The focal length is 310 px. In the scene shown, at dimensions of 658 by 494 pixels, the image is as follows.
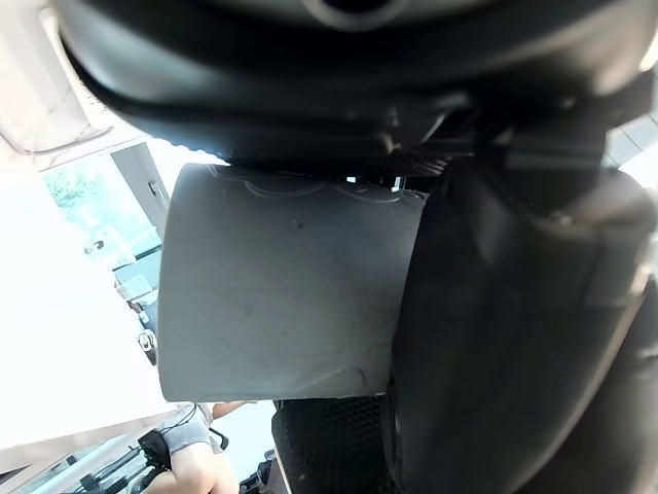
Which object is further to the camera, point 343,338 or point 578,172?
point 343,338

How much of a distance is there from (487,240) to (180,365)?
67mm

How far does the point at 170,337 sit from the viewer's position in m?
0.066

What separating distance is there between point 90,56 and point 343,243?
2.09 inches

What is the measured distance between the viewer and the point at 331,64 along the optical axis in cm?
4.1

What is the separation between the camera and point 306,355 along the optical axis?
2.83 inches

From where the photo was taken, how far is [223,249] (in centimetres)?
6.8

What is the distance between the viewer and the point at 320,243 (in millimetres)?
71

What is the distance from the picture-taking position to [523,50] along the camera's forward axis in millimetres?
38

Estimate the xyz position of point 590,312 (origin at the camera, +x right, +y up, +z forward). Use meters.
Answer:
(0.034, -0.007, 0.042)

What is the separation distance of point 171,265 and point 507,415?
0.069 m

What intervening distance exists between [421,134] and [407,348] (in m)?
0.043

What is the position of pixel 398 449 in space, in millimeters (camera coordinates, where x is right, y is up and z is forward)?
(12, -41, 68)

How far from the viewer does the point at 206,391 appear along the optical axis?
2.73 inches

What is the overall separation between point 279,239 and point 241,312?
0.061 ft

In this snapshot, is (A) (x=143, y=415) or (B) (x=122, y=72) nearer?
(B) (x=122, y=72)

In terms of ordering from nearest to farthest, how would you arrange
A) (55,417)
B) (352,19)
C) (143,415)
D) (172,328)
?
(352,19), (172,328), (55,417), (143,415)

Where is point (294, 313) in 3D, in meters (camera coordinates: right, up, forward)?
(-0.012, -0.012, 0.070)

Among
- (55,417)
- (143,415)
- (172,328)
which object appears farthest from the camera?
(143,415)

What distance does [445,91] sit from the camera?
4.3 centimetres

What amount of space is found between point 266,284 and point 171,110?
0.037 metres

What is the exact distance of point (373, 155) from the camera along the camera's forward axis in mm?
65

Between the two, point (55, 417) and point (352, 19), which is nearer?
point (352, 19)
